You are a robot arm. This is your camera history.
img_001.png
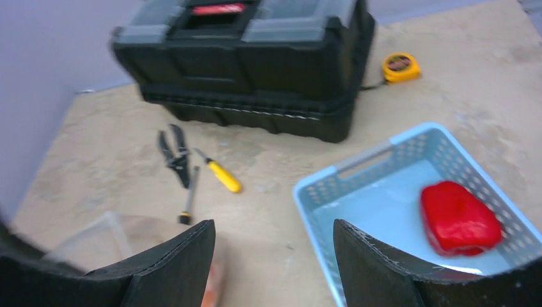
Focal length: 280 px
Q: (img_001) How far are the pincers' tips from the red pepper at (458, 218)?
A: It measures 270 mm.
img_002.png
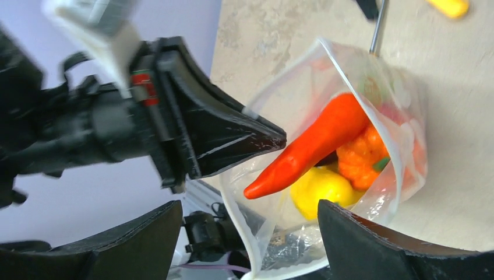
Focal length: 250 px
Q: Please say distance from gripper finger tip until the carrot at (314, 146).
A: 101 mm from the fingertips.
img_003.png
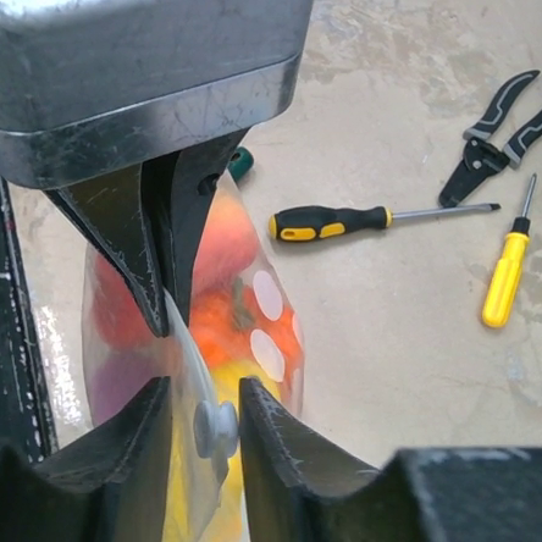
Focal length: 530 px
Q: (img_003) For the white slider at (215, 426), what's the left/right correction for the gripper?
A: Estimate: 3 mm right.
